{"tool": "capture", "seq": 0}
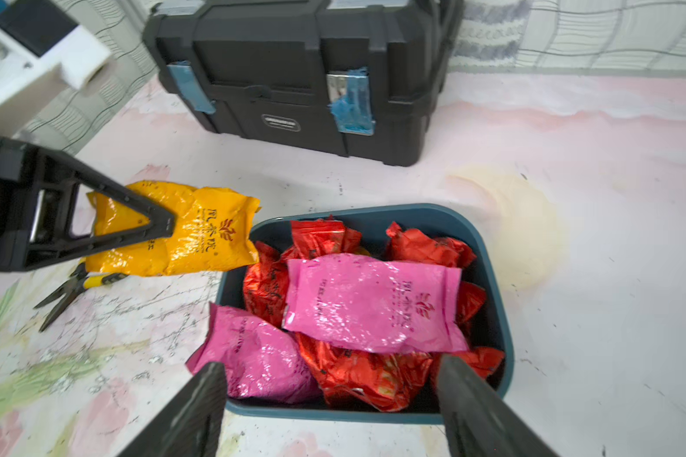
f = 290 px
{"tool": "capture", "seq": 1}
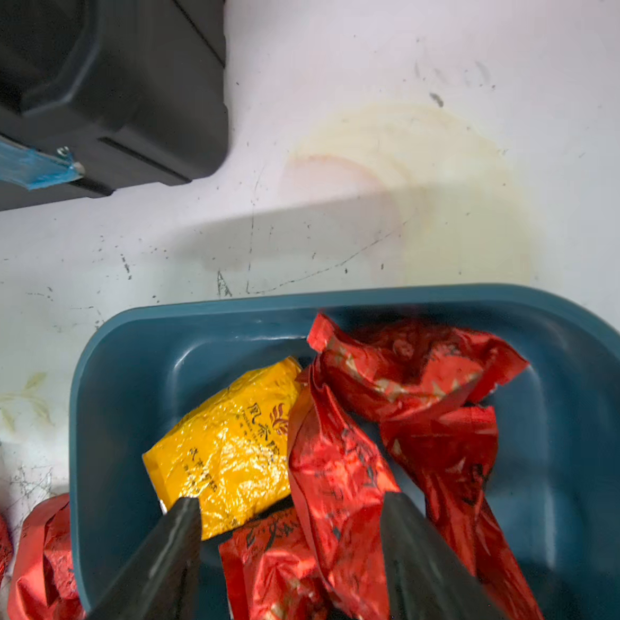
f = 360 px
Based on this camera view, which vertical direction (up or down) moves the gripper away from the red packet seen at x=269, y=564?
up
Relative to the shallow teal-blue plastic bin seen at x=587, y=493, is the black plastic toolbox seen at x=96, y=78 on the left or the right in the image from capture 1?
left
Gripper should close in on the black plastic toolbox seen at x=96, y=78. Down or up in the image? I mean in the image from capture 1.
up
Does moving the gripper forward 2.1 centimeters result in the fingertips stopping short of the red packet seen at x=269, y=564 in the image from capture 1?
Yep
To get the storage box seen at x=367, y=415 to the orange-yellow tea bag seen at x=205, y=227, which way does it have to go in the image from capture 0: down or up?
up
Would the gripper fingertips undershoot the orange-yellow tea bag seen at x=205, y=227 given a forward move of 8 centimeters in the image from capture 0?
Yep
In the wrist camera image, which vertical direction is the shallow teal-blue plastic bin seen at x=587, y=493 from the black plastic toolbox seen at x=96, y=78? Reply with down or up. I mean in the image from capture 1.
down
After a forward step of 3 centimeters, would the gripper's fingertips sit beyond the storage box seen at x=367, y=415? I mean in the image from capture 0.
Nope
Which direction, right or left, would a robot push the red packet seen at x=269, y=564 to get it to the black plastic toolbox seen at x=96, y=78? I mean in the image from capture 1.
left
